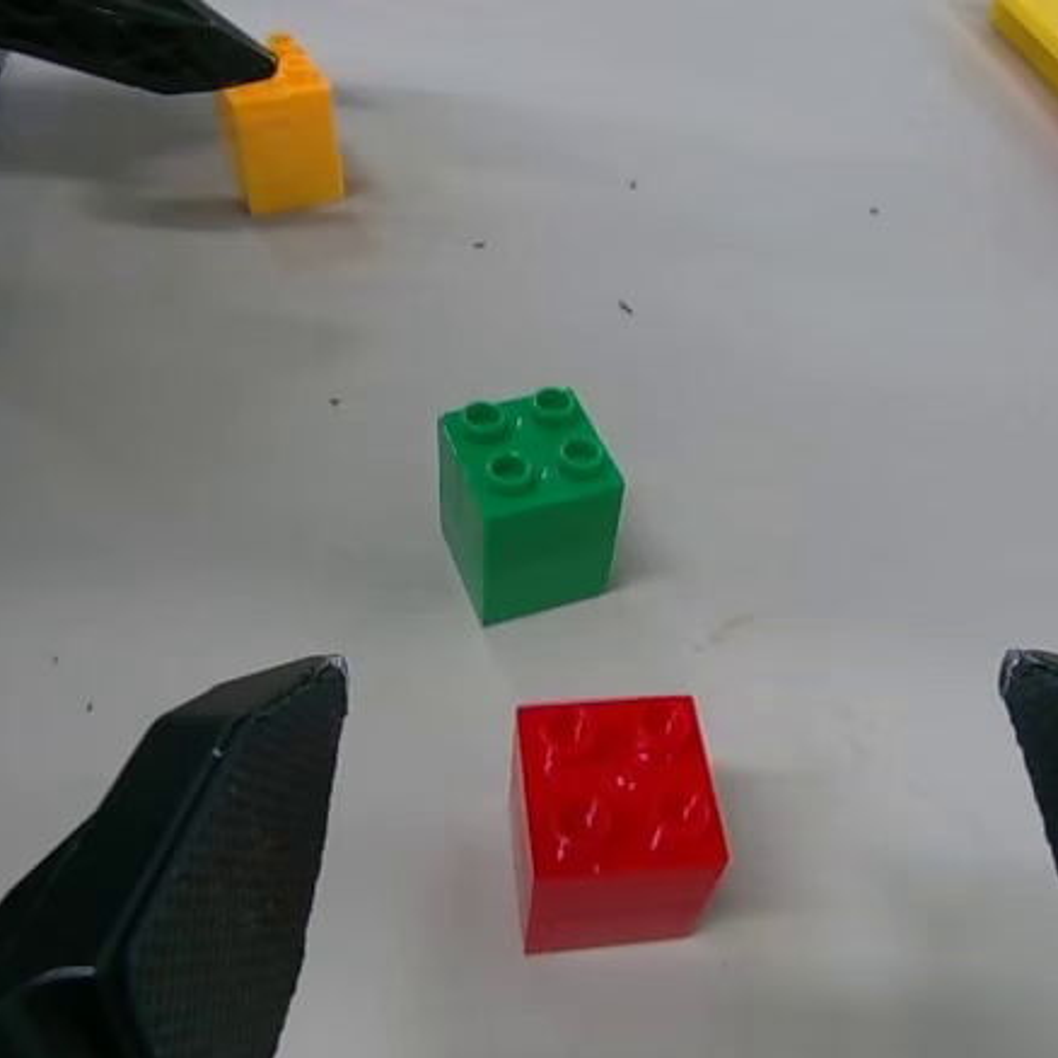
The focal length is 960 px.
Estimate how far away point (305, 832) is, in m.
0.089
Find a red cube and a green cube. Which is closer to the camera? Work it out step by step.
Red cube: pixel (617, 822), depth ≈ 15.0 cm
Green cube: pixel (532, 484), depth ≈ 19.0 cm
Comparison: 15.0 < 19.0
Closer to the camera: red cube
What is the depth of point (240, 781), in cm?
7.4
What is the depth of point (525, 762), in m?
0.155
